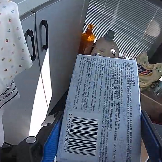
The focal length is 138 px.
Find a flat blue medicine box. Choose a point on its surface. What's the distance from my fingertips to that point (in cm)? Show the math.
Where the fingertips would meet: at (100, 113), depth ~ 13.1 cm
Flat blue medicine box: at (101, 111), depth ~ 11.1 cm
Ahead = object depth - fingertip depth = 11.1 - 13.1 = -2.0 cm
Right of the fingertips ~ 0.1 cm
Down from the fingertips ~ -0.7 cm
Straight-line distance = sqrt(ahead**2 + right**2 + down**2) = sqrt((-2.0)**2 + 0.1**2 + (-0.7)**2) = 2.1 cm
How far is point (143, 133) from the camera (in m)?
0.098
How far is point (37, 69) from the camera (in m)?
0.476
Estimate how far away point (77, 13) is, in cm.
53.3
